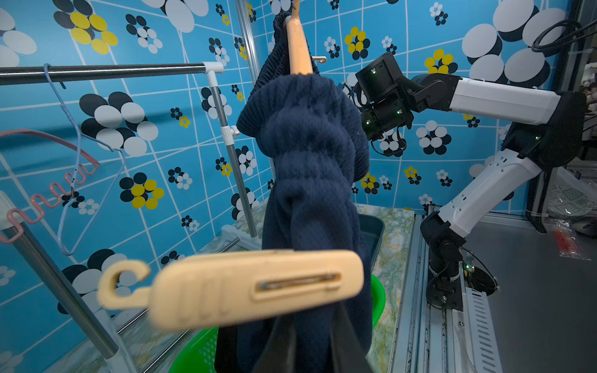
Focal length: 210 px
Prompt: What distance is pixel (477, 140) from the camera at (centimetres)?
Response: 67.6 centimetres

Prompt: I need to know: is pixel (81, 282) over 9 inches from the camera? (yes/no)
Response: yes

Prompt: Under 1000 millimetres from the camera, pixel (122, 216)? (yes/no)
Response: yes

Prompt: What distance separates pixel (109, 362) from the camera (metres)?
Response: 0.431 metres

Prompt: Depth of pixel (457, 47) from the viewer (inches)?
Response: 24.0 inches

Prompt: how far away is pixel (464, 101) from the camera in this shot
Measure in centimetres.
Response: 36.2 centimetres

